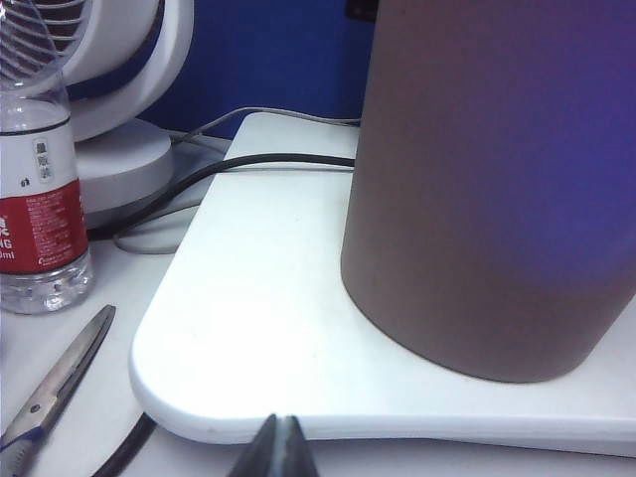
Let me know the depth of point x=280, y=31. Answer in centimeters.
55.0
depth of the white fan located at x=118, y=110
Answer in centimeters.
38.9
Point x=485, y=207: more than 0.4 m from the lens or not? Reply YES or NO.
NO
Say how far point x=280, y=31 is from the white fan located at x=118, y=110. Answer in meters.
0.248
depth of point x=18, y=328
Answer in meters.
0.296
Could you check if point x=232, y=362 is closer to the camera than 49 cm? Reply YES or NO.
YES
